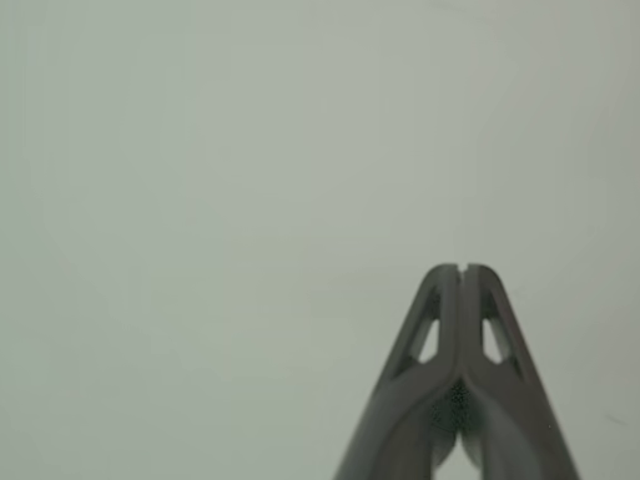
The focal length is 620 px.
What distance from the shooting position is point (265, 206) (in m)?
0.71

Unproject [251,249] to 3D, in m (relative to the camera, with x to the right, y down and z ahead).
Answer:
(-0.075, 0.011, 0.739)

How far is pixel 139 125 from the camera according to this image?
2.248ft

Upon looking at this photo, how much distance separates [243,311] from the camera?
783 mm

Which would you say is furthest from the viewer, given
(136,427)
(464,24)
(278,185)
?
(136,427)

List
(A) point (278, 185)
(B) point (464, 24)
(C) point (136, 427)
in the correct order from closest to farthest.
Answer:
(B) point (464, 24)
(A) point (278, 185)
(C) point (136, 427)

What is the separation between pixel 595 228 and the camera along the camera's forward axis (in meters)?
0.66

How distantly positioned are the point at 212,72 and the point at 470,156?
27.2cm

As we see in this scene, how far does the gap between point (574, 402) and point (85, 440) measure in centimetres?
67.0

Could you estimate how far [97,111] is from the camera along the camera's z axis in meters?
0.69

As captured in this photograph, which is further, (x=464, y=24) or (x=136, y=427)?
(x=136, y=427)

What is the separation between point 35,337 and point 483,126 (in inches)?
23.60

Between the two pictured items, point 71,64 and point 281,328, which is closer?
point 71,64

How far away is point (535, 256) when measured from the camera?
0.69 m

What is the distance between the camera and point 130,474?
94.7 cm

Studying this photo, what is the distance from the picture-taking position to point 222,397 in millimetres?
854

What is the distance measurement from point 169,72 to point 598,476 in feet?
2.58

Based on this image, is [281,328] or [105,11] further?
[281,328]

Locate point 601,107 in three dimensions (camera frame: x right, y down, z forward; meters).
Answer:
(0.289, -0.140, 0.593)

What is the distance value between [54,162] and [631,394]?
754 mm

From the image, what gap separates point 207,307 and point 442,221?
0.30 meters

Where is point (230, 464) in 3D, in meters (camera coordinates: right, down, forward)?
(-0.123, 0.317, 0.915)

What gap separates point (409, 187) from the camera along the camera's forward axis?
2.204ft
